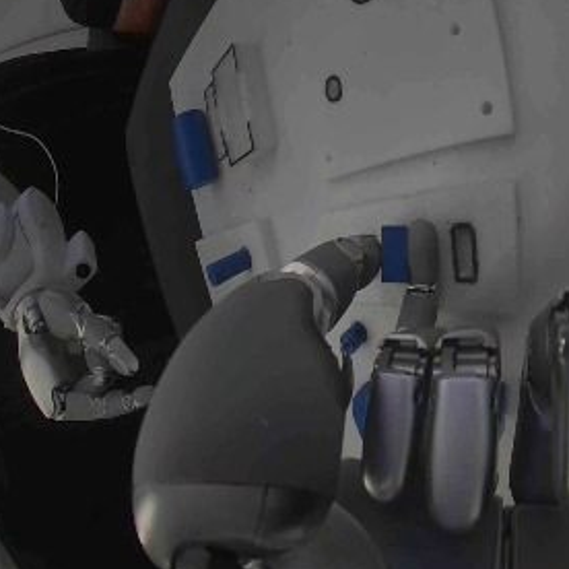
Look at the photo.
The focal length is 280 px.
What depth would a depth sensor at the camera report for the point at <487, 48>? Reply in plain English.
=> I'd say 77 millimetres.
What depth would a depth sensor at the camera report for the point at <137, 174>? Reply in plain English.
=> I'd say 573 millimetres.
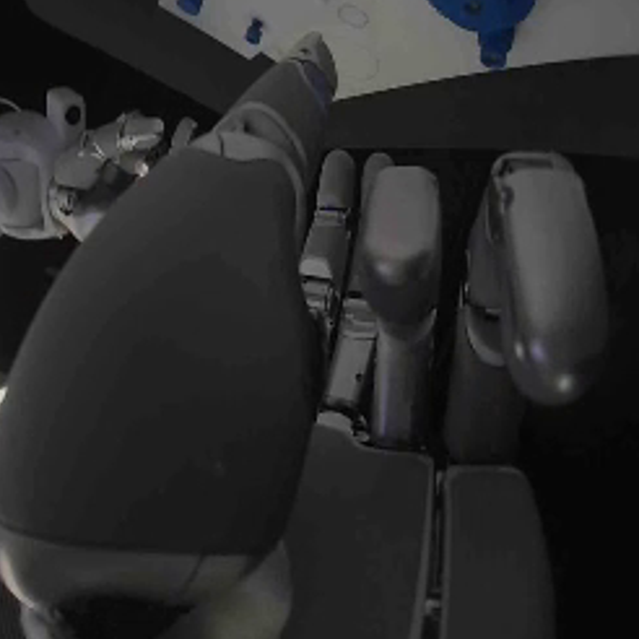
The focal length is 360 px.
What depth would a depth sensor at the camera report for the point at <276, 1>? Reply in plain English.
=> I'd say 201 millimetres.
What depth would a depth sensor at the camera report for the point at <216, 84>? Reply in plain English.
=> I'd say 480 millimetres.
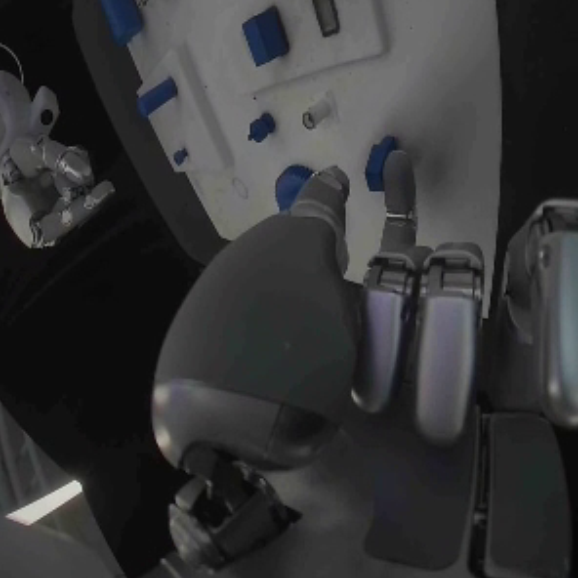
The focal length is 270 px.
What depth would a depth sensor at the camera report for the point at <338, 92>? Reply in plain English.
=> I'd say 130 millimetres.
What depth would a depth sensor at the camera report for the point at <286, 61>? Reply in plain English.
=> I'd say 130 millimetres.
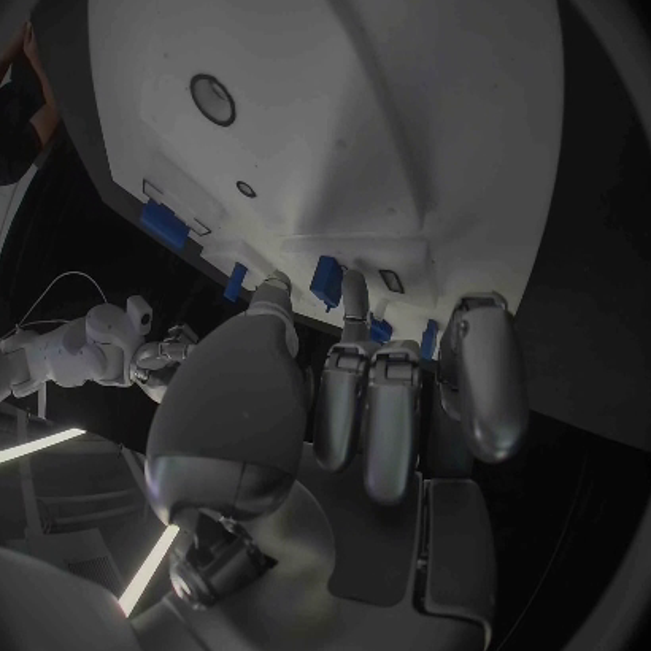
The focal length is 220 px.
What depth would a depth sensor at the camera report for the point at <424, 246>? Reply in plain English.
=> I'd say 99 millimetres.
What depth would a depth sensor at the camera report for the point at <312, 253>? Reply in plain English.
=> I'd say 150 millimetres.
